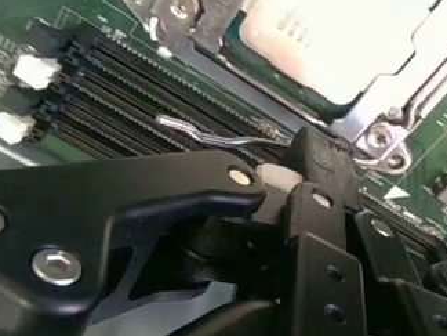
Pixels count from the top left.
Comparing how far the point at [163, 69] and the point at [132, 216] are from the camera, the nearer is the point at [132, 216].
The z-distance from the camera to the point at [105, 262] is 78 mm.
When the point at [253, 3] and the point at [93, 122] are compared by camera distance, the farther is the point at [93, 122].
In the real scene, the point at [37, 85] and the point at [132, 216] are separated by 81 mm, point to point.
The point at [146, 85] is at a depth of 169 mm.
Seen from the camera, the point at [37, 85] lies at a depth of 157 mm.
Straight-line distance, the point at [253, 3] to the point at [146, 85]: 42 mm.
